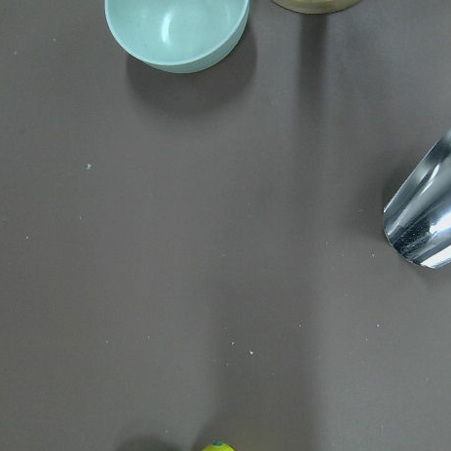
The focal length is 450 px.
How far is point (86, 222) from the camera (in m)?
0.450
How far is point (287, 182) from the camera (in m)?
0.431
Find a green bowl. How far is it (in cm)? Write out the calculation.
Pixel: (180, 36)
Edge pixels: (114, 36), (240, 36)
Size in pixels = 240 − 114 = 126 px
Actual size ≈ 11.4 cm
Distance from the camera = focal length × actual size ÷ size in pixels = 450 × 11.4 ÷ 126 = 40.7 cm
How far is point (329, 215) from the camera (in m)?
0.422
